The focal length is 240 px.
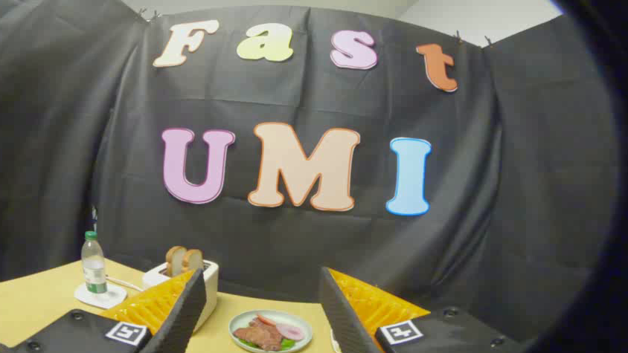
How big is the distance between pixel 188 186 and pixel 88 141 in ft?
1.829

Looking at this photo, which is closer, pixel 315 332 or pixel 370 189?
pixel 315 332

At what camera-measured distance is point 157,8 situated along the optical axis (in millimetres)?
875

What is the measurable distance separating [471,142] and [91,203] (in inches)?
61.24

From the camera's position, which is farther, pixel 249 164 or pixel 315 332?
pixel 249 164

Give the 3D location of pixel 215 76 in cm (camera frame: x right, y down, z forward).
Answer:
(-35.1, -43.1, 78.3)

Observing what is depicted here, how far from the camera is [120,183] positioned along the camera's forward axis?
0.745m

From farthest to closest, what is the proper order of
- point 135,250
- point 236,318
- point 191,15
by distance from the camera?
point 191,15 > point 135,250 > point 236,318

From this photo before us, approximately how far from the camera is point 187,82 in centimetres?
77.9

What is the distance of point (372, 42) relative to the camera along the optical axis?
2.675 ft

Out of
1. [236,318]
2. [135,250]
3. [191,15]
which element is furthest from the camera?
[191,15]

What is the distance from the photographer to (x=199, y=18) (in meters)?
0.805

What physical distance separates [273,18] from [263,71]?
13.21 inches

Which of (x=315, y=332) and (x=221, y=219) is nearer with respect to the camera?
(x=315, y=332)

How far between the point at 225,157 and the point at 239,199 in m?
0.167

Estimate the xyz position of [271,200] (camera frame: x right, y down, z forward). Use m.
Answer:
(-0.132, 0.087, 0.760)

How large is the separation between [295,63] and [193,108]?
417 millimetres

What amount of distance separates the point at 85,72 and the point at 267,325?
1.307 m

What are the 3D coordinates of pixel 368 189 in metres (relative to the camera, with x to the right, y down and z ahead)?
(0.177, 0.049, 0.772)

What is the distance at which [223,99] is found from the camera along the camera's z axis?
0.778m

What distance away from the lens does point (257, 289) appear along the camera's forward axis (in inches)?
29.07

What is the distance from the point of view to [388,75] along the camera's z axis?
80.4 centimetres

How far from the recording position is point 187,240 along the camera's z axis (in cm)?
74.1
